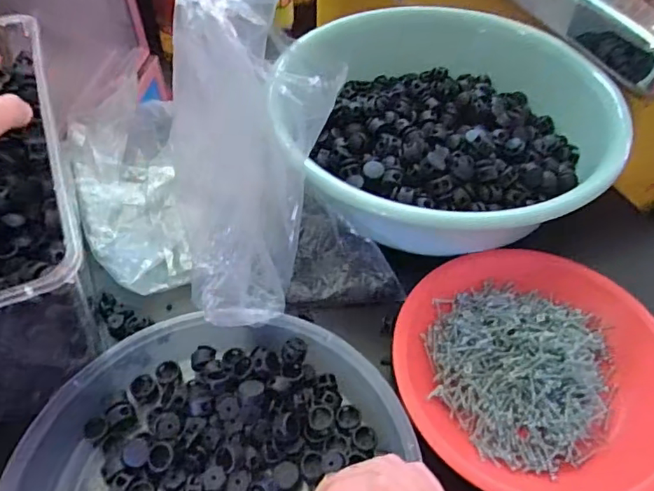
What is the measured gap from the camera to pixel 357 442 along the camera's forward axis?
0.36 metres

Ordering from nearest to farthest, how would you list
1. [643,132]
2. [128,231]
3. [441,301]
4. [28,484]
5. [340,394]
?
[28,484] < [340,394] < [441,301] < [128,231] < [643,132]

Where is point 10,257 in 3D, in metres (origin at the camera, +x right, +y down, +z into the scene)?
(-0.191, 0.007, 0.338)

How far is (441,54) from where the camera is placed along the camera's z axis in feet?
1.82

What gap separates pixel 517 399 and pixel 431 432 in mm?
69

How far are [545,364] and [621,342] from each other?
0.252ft

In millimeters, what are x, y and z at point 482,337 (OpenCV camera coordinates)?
(112, 66, 396)

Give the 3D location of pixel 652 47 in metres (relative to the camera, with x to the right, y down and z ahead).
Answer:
(0.275, -0.166, 0.455)

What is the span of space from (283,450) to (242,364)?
67 millimetres

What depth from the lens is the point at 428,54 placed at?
21.97 inches

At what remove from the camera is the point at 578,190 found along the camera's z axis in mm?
393

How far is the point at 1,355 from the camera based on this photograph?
31.8 centimetres

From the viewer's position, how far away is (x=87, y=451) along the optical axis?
0.36 metres

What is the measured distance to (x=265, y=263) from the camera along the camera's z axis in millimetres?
391

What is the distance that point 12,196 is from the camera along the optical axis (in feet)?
1.18

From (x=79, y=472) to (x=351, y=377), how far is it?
183 mm

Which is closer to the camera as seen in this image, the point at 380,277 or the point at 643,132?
the point at 380,277

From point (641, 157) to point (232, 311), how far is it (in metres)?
0.47

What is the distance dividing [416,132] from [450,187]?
84 mm

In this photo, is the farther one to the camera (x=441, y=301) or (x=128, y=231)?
(x=128, y=231)

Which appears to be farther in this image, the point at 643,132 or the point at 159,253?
the point at 643,132

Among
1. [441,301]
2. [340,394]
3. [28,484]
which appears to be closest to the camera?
[28,484]

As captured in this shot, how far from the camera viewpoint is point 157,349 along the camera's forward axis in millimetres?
423
